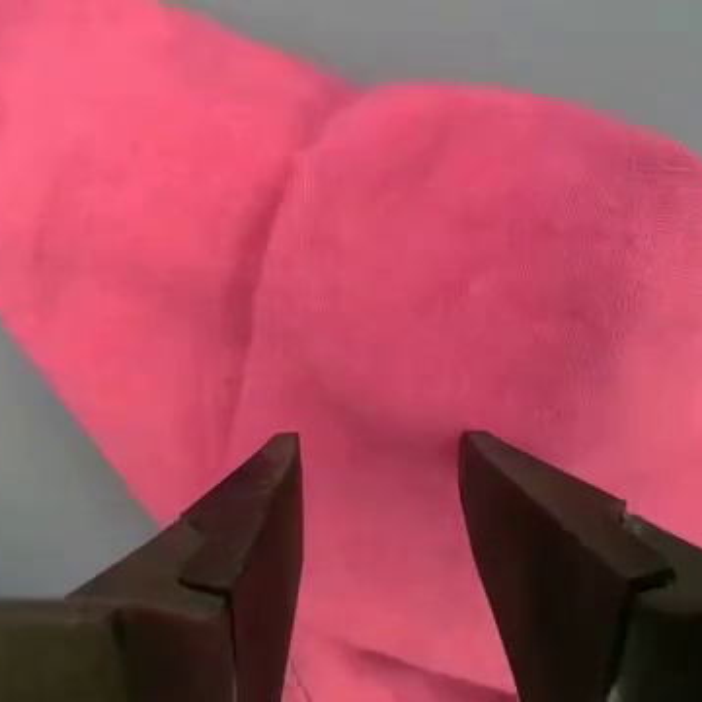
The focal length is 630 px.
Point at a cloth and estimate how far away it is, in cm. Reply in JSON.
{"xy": [272, 250], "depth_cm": 13.8}
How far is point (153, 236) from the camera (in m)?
0.141
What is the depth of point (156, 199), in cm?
13.9
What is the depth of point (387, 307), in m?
0.137
